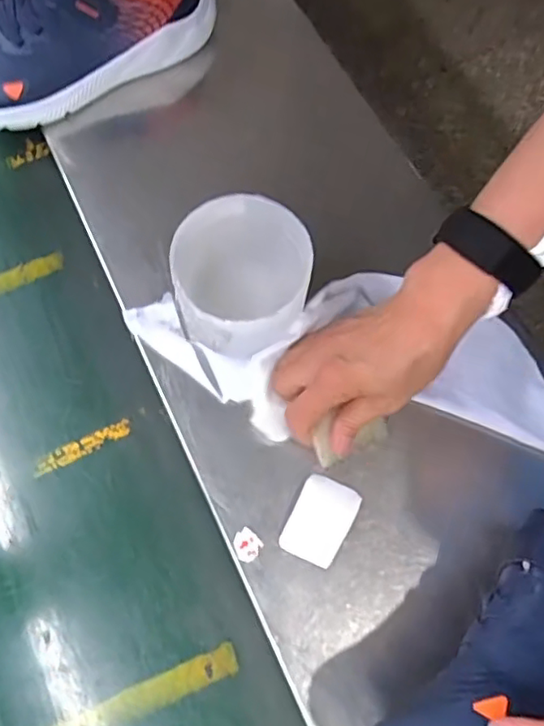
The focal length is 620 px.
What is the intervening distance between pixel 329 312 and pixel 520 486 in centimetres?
17.9

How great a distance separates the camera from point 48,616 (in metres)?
0.44

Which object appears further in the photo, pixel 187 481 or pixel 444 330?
pixel 187 481

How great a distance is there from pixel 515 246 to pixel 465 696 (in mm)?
235

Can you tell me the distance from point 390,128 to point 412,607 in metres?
1.18

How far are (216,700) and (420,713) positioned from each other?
0.15m

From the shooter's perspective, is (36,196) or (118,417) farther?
(36,196)

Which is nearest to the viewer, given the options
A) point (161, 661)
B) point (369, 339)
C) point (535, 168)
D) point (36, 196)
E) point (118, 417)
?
point (535, 168)

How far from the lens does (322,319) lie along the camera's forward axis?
442 millimetres

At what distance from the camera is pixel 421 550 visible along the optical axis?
1.419 ft

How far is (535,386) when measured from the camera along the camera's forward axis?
470 mm

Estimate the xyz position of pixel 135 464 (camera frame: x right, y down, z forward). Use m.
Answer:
(-0.108, 0.079, 0.470)

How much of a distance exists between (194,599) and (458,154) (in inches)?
47.12

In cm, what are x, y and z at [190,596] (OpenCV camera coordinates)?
(-6.2, 16.8, 44.6)

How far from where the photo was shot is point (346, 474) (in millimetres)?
440

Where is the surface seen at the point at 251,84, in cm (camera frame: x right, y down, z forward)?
(-2.2, -25.5, 55.7)

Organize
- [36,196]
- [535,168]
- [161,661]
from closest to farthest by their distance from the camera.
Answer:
[535,168]
[161,661]
[36,196]

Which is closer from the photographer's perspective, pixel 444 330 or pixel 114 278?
pixel 444 330

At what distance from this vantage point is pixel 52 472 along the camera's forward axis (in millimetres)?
466

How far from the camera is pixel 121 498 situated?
46.3 centimetres

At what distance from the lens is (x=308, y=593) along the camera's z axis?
1.382 feet

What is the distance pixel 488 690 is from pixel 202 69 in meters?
0.53

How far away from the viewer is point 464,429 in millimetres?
463
